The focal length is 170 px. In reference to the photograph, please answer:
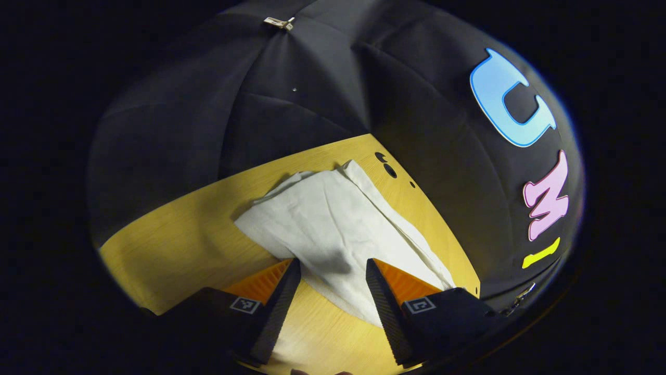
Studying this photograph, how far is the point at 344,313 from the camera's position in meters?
0.14

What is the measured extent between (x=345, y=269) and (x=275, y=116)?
495 millimetres

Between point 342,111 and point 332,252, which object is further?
point 342,111

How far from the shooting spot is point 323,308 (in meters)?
0.14

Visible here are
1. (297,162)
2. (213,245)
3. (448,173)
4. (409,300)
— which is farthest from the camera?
(448,173)

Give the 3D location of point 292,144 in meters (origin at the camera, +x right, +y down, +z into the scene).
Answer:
(-0.141, -0.184, 0.547)

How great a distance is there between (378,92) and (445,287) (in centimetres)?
65.5

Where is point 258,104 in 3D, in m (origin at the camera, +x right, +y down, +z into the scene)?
(-0.218, -0.284, 0.392)

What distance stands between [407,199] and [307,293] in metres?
0.38

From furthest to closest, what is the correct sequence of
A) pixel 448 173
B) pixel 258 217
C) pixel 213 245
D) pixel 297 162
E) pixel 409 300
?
1. pixel 448 173
2. pixel 297 162
3. pixel 258 217
4. pixel 213 245
5. pixel 409 300

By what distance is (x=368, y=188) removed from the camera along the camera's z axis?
0.980 feet

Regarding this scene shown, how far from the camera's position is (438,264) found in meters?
0.30

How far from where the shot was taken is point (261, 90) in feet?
1.18

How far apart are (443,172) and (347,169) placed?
381 mm

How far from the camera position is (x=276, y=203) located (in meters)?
0.18

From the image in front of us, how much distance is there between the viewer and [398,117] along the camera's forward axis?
449 mm

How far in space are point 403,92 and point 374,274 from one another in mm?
504

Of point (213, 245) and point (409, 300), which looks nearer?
point (409, 300)

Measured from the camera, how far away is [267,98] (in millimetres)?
387

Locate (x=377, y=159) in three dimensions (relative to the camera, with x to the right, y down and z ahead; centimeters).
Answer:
(12.7, -10.3, 46.0)

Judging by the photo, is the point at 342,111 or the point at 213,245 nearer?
the point at 213,245

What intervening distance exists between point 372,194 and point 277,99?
409mm

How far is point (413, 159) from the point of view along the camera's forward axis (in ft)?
1.69
